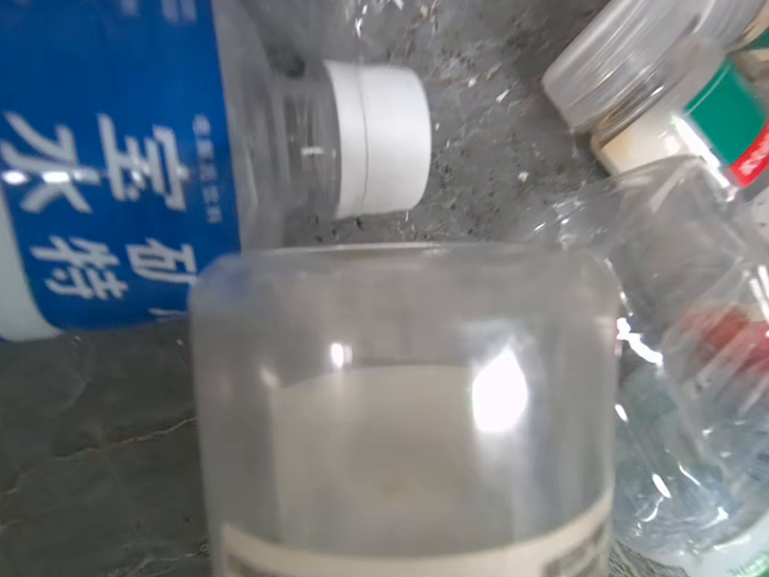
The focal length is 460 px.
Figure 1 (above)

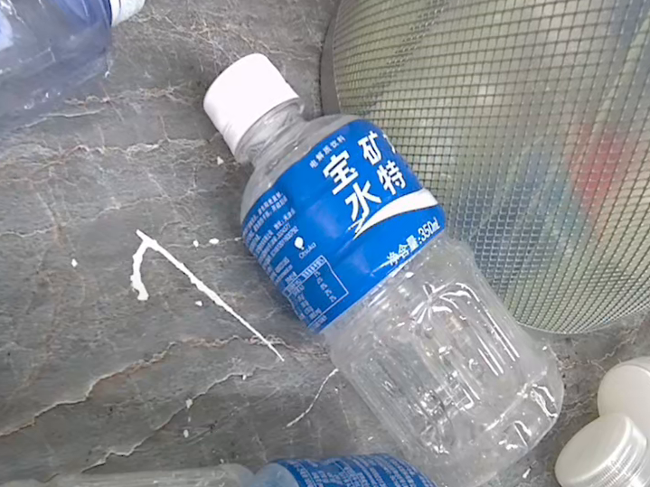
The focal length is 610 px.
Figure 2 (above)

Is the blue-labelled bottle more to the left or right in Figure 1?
left
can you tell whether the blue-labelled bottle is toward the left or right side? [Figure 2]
right
